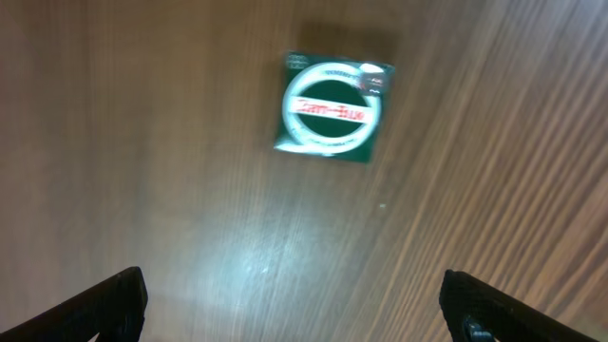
Aligning the TCP with the dark green ointment box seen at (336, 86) requires a shift to the right.
The gripper, to aim squarely at the dark green ointment box, must move in the image up.
The dark green ointment box appears at a camera distance of 18.5 centimeters.
